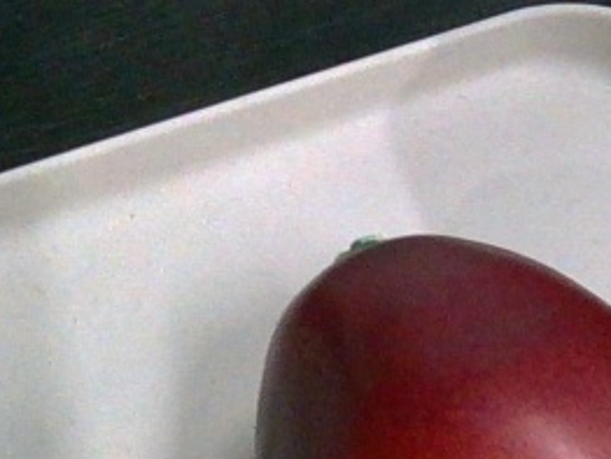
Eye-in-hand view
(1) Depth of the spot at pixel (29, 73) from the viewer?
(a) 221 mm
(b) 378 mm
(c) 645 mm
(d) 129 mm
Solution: (a) 221 mm
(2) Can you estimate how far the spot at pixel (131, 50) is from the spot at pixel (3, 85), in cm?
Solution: 2.9 cm
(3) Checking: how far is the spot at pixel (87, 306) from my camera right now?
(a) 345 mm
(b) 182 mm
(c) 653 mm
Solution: (b) 182 mm
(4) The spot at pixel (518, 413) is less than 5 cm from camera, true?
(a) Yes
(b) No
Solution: (b) No
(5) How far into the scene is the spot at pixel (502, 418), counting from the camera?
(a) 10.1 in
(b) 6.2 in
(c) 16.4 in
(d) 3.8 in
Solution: (d) 3.8 in
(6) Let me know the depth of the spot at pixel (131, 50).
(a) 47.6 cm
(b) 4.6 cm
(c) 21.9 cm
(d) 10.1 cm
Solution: (c) 21.9 cm
